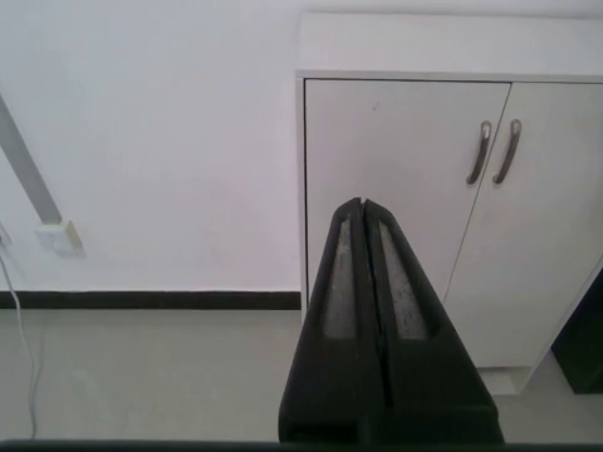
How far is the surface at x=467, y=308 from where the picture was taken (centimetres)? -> 65.8 cm
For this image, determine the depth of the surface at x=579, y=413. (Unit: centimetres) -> 83.1 cm
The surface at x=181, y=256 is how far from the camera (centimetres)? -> 92.4 cm
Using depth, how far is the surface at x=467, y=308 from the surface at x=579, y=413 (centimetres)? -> 45.1 cm
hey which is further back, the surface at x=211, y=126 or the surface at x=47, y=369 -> The surface at x=47, y=369
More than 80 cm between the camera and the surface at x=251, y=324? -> Yes
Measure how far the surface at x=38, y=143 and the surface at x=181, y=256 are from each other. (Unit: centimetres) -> 33.6 cm
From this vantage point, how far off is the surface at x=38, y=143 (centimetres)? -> 75.7 cm
